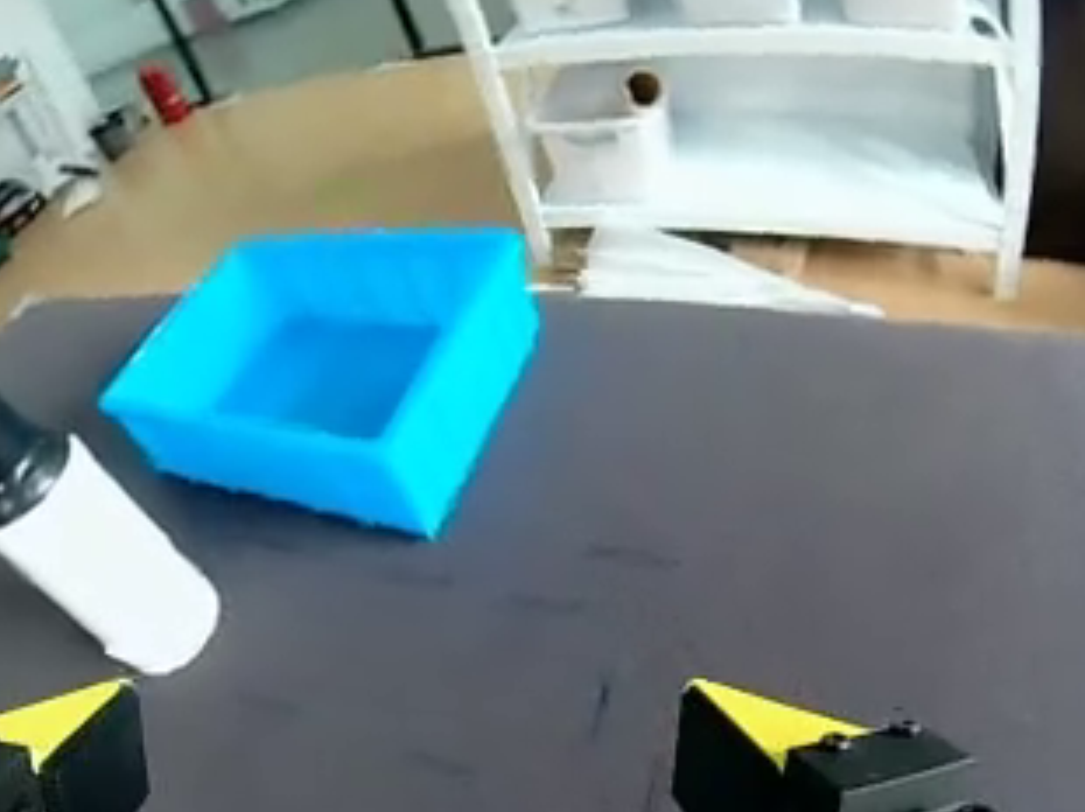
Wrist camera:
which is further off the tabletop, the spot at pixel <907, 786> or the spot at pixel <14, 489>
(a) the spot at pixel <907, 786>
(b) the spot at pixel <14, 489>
a
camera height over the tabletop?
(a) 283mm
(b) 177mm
a
